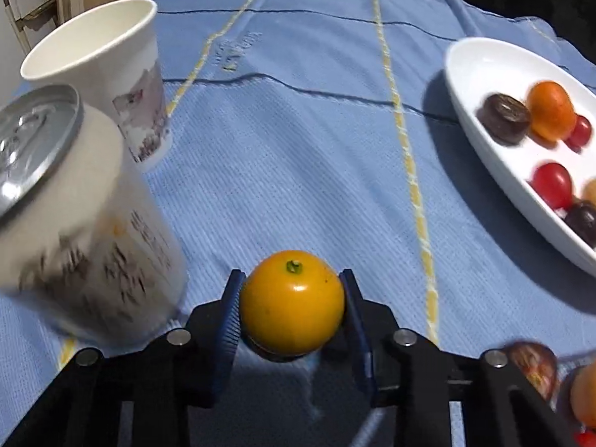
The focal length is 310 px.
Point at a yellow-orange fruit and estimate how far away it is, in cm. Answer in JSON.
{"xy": [293, 307], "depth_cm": 9.1}
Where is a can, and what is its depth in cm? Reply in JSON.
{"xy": [58, 224], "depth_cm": 5.3}
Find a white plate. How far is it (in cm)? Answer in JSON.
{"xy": [467, 72], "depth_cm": 19.4}
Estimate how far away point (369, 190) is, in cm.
15.7
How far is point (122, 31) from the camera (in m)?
0.129
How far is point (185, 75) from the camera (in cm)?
22.1
